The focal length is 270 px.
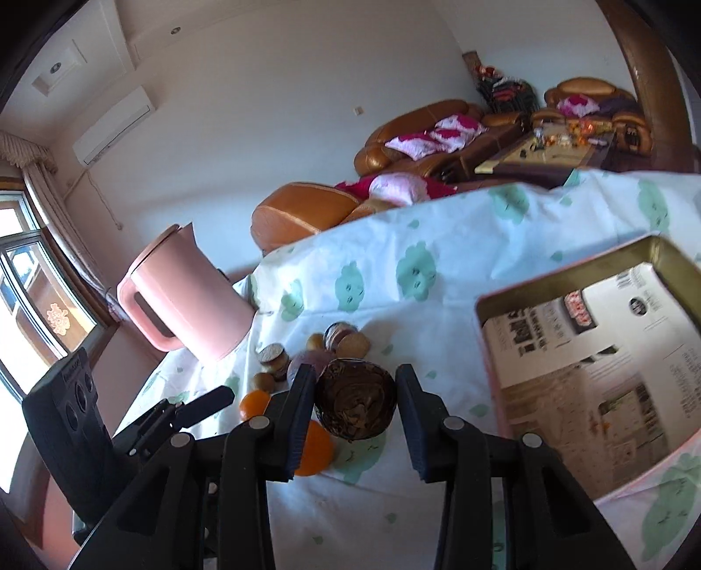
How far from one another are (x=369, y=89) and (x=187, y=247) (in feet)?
9.68

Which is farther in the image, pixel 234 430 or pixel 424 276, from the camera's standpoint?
pixel 424 276

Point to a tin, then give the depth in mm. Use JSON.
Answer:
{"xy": [570, 268], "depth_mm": 145}

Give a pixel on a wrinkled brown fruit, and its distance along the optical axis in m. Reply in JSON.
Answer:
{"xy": [356, 406], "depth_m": 0.103}

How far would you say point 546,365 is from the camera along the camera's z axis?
14.9cm

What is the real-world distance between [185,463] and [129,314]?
45.7 cm

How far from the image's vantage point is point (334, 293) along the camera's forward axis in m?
0.34

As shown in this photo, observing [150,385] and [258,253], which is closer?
[150,385]

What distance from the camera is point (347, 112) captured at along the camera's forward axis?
88.39 inches

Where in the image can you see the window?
(26, 272)

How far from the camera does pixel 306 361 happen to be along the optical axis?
8.56 inches

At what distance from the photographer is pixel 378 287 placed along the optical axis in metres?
0.30

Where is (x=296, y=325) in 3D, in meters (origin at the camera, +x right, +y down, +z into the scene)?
(-0.076, 0.030, 0.352)

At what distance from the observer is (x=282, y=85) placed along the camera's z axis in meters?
1.87

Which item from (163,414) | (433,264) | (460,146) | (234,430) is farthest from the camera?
(460,146)

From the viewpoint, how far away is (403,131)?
2.28 m

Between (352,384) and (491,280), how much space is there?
0.643 feet

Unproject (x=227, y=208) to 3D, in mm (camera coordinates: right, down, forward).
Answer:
(-1079, -801, 2025)

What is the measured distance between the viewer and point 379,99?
7.663 feet

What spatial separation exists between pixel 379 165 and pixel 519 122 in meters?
1.91
